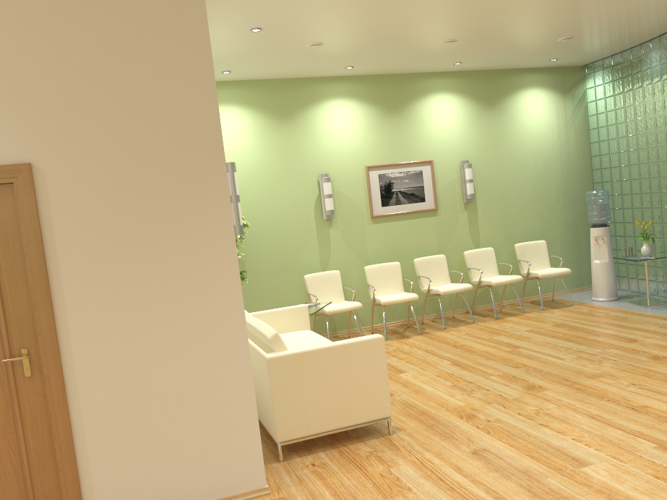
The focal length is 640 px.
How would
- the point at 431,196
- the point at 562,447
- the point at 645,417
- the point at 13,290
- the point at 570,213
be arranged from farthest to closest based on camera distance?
the point at 570,213
the point at 431,196
the point at 645,417
the point at 562,447
the point at 13,290

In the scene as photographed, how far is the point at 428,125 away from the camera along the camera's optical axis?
28.7 feet

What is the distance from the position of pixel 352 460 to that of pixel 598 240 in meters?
5.80

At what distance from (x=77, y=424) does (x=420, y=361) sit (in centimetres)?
385

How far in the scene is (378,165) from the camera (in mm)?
8491

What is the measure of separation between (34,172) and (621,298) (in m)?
7.70

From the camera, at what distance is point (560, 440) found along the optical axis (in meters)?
4.21

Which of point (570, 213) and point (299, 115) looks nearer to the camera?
point (299, 115)

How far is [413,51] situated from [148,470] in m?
5.46

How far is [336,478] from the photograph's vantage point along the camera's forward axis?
13.2ft

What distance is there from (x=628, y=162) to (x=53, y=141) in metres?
7.78

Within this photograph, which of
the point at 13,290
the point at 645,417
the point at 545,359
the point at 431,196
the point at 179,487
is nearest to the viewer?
the point at 13,290

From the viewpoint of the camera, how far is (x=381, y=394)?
463 cm

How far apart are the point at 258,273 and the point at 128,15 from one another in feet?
15.5

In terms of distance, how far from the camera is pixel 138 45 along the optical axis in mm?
3621

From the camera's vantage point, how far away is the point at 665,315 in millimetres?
7426

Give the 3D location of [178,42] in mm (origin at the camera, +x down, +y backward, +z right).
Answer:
(-1179, -3689, -885)

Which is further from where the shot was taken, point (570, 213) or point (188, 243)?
point (570, 213)

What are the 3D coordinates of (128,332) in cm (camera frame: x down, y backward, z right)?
(47, -365, -116)

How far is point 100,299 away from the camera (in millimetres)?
3599

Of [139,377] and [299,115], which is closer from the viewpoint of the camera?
[139,377]

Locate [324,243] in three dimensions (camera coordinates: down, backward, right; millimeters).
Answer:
(-88, -8311, -121)

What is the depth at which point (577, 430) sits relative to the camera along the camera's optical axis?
435 centimetres
